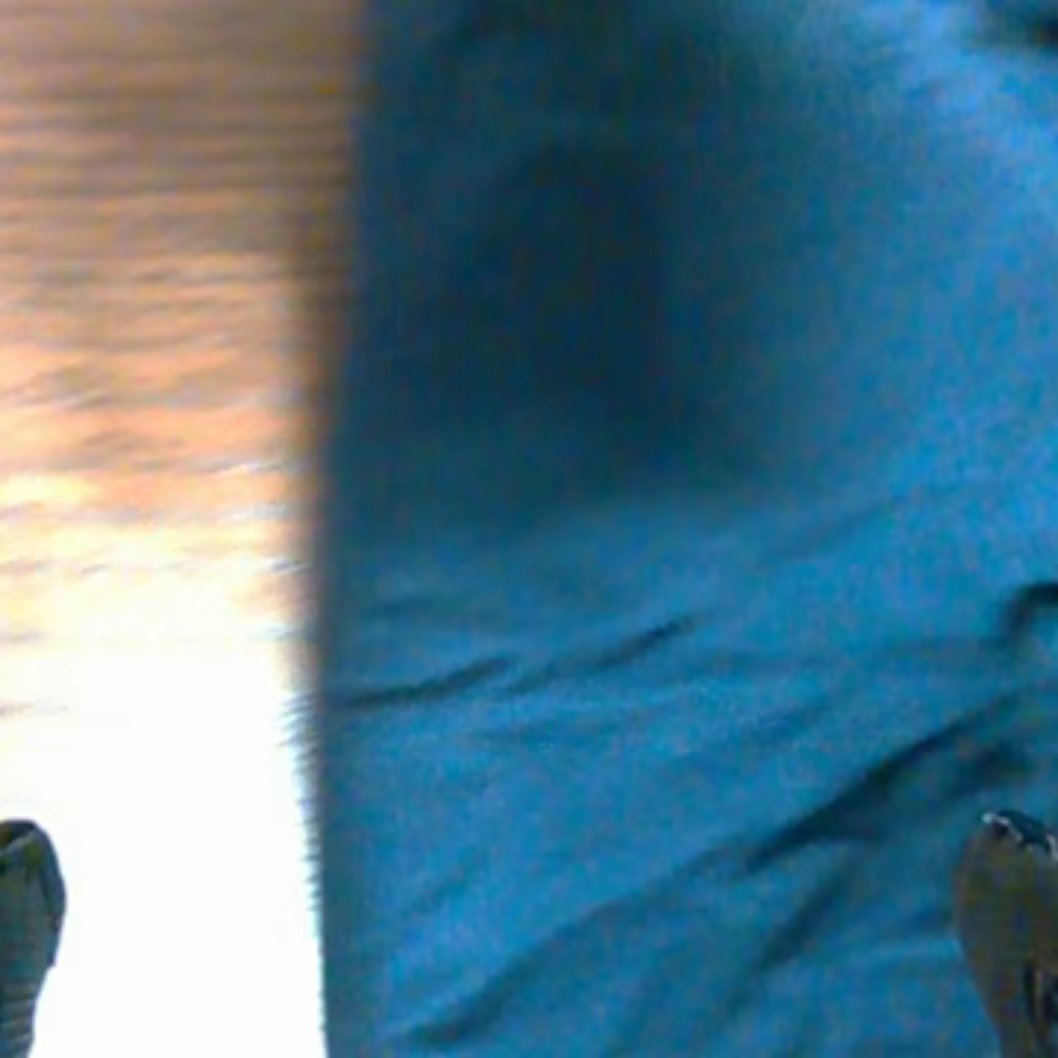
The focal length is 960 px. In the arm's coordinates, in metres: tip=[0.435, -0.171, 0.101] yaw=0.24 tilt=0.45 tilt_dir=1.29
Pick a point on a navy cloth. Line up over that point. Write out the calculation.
Navy cloth: at (889, 386)
Spot straight below the gripper: (389, 655)
Offset right in the image ≈ 0.113 m
Offset up in the image ≈ 0.059 m
Image right, in the arm's axes = (cos(yaw), sin(yaw)) = (cos(0.24), sin(0.24)) = (0.971, 0.238)
Image up, in the arm's axes = (-sin(yaw), cos(yaw)) = (-0.238, 0.971)
Move = offset right · image right + offset up · image up = 0.113 · (0.971, 0.238) + 0.059 · (-0.238, 0.971) = (0.096, 0.084) m
Goal = tip + move = (0.435, -0.171) + (0.096, 0.084) = (0.531, -0.087) m
Distance to move = √(0.096² + 0.084²) = 0.128 m
Lined up already (within 0.02 m)? 0.128 ≥ 0.02, so no
